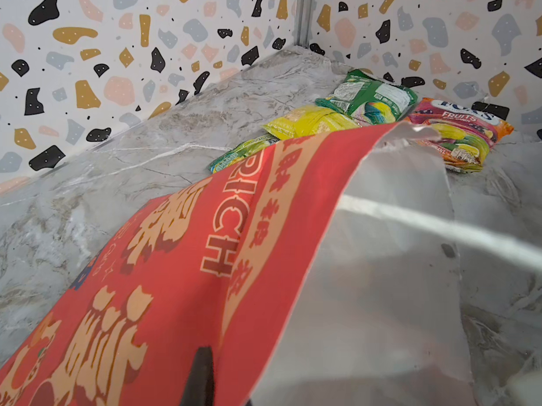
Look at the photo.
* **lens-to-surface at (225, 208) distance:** 12.9 cm.
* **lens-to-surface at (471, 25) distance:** 57.8 cm.
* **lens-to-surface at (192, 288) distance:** 11.6 cm.
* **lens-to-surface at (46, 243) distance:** 35.9 cm.
